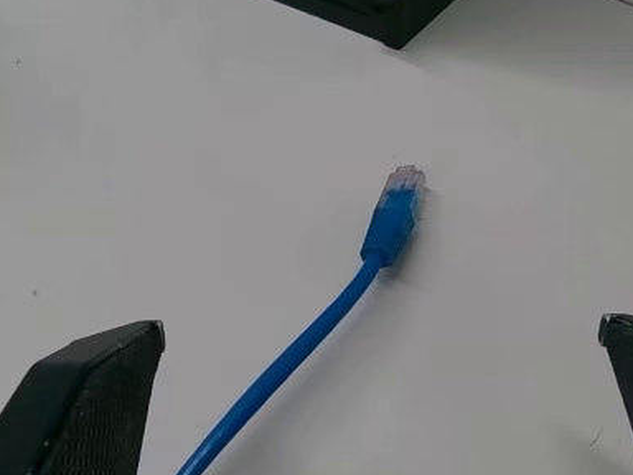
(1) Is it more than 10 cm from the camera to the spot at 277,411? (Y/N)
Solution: Y.
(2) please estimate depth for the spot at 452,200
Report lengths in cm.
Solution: ~20 cm.
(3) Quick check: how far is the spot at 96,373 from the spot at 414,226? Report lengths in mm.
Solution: ~133 mm.
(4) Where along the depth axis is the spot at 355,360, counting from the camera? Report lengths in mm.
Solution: ~165 mm.
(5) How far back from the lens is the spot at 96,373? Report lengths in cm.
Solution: ~7 cm.
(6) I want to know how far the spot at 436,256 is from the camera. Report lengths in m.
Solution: ~0.19 m.
